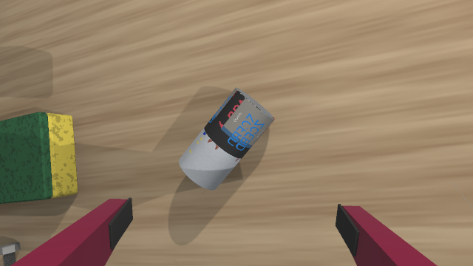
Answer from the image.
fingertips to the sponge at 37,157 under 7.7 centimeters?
Nope.
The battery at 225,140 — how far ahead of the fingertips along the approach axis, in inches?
About 1.6 inches.
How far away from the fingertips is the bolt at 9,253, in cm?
About 21.1 centimeters.
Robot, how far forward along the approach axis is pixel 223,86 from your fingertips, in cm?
About 7.7 centimeters.
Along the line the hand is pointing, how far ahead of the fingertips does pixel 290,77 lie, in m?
About 0.065 meters.
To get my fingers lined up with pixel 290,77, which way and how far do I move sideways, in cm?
3.0 centimeters to the right.
